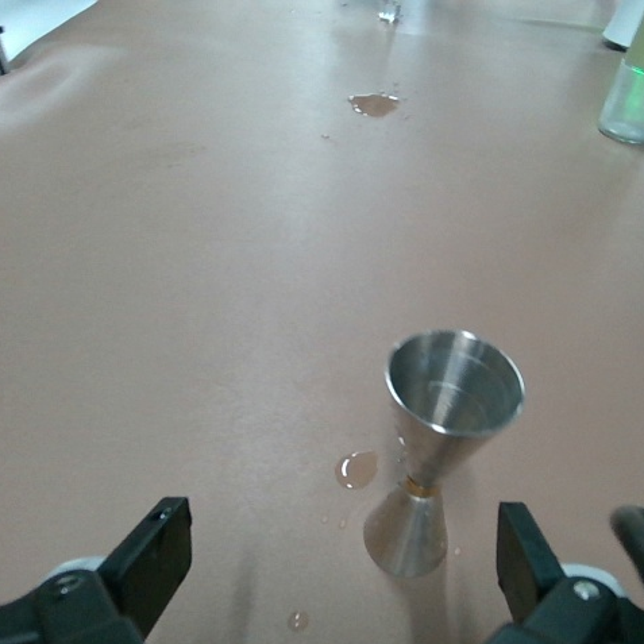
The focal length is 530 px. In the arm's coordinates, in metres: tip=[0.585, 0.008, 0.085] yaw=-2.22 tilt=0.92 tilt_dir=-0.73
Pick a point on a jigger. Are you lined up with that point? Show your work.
Jigger: pixel (455, 385)
Where the gripper would land if lowered vertically: (335, 628)
Gap right in the image ≈ 0.039 m
Gap up in the image ≈ 0.052 m
Image right, in the arm's axes = (cos(yaw), sin(yaw)) = (cos(-2.22), sin(-2.22)) = (-0.605, -0.797)
Image up, in the arm's axes = (-sin(yaw), cos(yaw)) = (0.797, -0.605)
Move = gap right * image right + gap up * image up = 0.039 * (-0.605, -0.797) + 0.052 * (0.797, -0.605) = (0.018, -0.063) m
Target = tip + move = (0.585, 0.008) + (0.018, -0.063) = (0.603, -0.055) m
Distance to move = sqrt(0.018^2 + (-0.063)^2) = 0.066 m
Lined up (within 0.02 m)? 0.066 >= 0.02, so no
